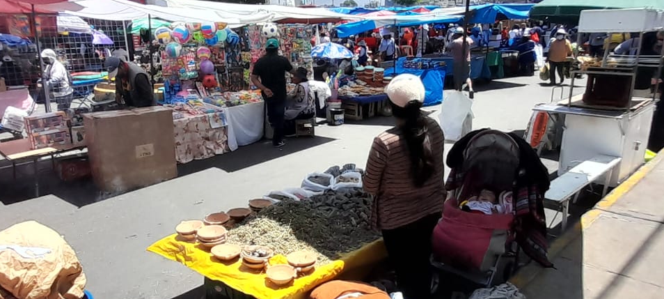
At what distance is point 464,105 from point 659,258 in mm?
4672

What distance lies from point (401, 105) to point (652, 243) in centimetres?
287

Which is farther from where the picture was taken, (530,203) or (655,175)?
(655,175)

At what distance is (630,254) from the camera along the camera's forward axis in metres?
4.26

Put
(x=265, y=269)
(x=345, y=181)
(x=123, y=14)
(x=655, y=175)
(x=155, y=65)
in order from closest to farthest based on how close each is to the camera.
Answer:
(x=265, y=269), (x=345, y=181), (x=655, y=175), (x=123, y=14), (x=155, y=65)

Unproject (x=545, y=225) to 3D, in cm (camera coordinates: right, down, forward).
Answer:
(177, 64, 411)

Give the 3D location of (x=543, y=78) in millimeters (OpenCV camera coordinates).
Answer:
(7219, -2438, 16959)

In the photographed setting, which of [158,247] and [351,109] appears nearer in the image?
[158,247]

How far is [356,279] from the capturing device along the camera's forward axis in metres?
3.76

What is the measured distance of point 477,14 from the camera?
16.5 m

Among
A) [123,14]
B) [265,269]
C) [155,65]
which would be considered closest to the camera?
[265,269]

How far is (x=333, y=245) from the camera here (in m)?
3.83

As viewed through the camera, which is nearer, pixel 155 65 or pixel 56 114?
pixel 56 114

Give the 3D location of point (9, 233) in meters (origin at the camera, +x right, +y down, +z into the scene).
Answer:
(-1.69, 0.44, 2.33)

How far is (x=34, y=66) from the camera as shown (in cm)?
1441

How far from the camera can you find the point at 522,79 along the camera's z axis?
18779 mm

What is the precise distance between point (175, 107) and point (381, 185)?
5806 millimetres

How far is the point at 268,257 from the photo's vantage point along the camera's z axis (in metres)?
3.53

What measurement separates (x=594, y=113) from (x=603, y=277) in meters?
2.80

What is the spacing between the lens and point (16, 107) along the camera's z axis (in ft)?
35.3

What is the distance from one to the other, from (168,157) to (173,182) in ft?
1.28

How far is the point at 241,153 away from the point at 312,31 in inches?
237

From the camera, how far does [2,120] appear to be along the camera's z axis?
34.5 ft
